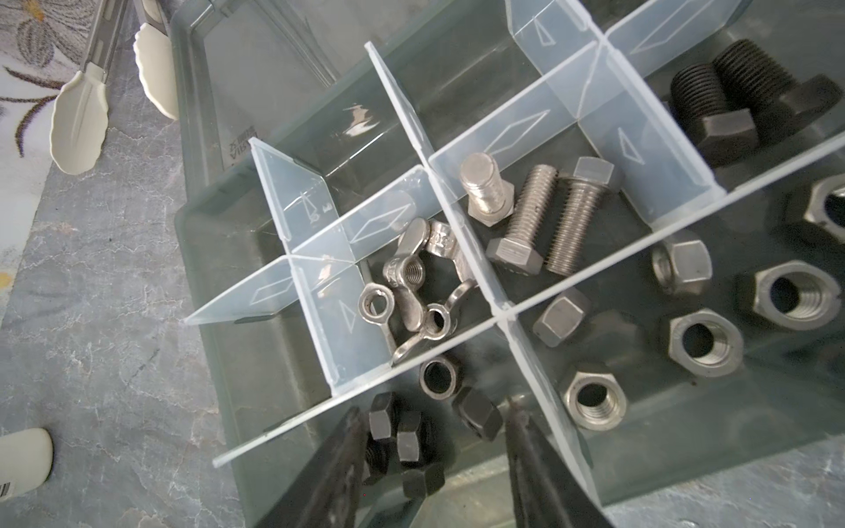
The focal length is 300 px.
**If the wide nut at (x=705, y=339) and the black hex nut at (x=476, y=411) were both pushed rightward across the camera's view, which of the black hex nut at (x=476, y=411) or the wide nut at (x=705, y=339) would be in the lead?
1) the wide nut 2) the black hex nut**
1) the wide nut

**If someone at the camera is told to take the leftmost of the two, which do they pick, the wide nut at (x=705, y=339) or the black hex nut at (x=476, y=411)?
1) the wide nut 2) the black hex nut**
2) the black hex nut

